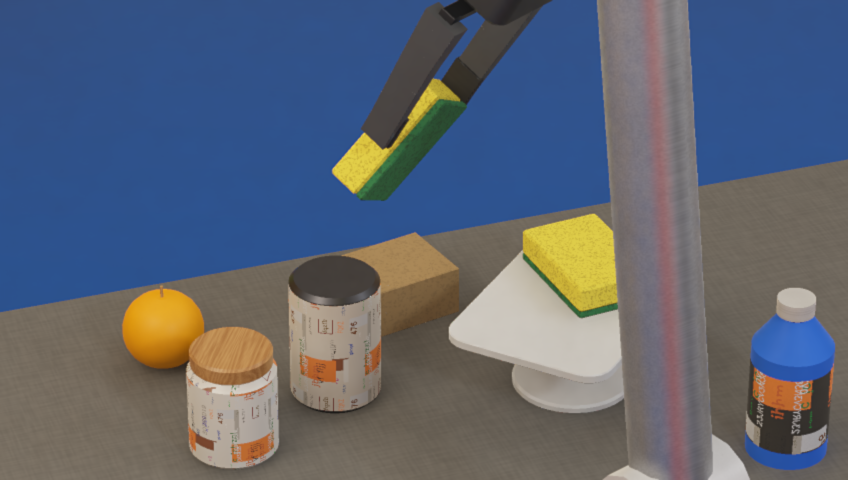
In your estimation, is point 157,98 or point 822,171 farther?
point 157,98

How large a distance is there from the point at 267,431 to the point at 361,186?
30.4 cm

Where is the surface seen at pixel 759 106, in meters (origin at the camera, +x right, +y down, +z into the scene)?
(0.461, -0.184, 4.338)

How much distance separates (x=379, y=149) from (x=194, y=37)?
2288mm

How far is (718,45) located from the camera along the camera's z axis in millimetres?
4495

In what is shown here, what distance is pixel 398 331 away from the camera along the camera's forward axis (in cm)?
266.8

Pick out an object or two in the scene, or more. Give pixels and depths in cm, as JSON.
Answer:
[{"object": "can", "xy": [335, 334], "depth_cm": 251.8}, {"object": "bottle", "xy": [790, 386], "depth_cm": 245.5}]

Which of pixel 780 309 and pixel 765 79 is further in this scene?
pixel 765 79

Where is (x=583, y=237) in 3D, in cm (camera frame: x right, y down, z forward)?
(13.1, -0.2, 258.9)

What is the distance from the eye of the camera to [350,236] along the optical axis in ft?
13.24

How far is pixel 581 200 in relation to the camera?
4.12 metres

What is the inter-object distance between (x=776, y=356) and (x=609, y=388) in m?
0.18

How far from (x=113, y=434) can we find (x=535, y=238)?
379 millimetres

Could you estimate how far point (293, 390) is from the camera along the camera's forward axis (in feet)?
8.44

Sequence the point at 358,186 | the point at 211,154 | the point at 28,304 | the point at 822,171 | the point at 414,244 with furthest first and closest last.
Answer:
the point at 211,154
the point at 28,304
the point at 822,171
the point at 414,244
the point at 358,186

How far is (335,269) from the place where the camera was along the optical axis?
8.344 feet

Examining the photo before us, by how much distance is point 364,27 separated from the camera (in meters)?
4.54

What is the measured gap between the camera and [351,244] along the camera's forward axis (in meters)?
4.02
